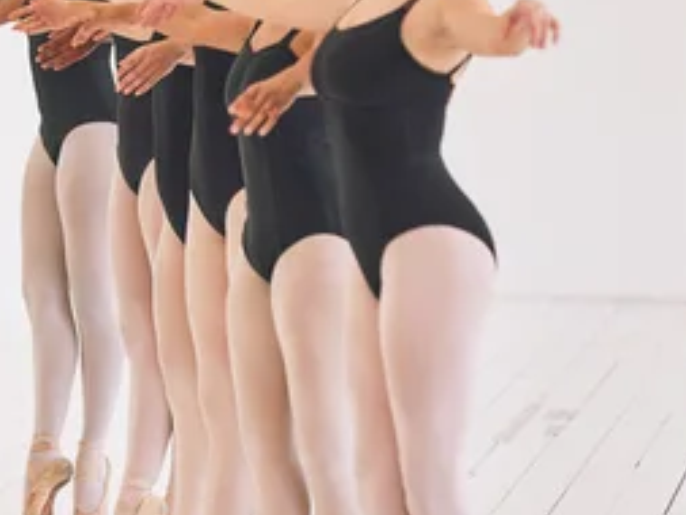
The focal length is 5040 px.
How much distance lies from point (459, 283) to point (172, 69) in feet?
9.99

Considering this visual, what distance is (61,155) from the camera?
39.5ft

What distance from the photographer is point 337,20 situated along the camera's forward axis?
25.5 ft

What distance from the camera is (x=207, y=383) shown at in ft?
31.4

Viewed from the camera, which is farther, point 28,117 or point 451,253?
point 28,117

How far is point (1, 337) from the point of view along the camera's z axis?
65.1ft

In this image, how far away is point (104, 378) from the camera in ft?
39.8

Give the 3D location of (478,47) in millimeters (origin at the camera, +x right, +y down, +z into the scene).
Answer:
(188, -292, 7012)

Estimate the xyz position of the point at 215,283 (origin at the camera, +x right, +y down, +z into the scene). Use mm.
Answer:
(-240, 48, 9493)

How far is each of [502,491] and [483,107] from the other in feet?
27.9

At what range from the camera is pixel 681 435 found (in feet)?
49.9

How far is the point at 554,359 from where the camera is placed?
18.5m

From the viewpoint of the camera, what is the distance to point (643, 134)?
860 inches

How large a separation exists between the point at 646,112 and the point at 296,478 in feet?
43.4

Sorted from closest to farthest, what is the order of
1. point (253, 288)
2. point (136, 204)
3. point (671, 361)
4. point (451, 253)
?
point (451, 253), point (253, 288), point (136, 204), point (671, 361)

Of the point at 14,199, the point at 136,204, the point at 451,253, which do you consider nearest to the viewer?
the point at 451,253

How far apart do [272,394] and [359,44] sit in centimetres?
140

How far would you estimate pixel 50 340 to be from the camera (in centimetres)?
1248

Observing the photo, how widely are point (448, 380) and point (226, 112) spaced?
2234 mm

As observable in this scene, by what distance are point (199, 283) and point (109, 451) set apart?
6.55 metres

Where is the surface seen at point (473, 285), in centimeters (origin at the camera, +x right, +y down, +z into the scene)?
(19, 4, 723)

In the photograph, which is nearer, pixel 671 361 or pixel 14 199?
pixel 671 361

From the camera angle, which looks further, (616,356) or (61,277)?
(616,356)
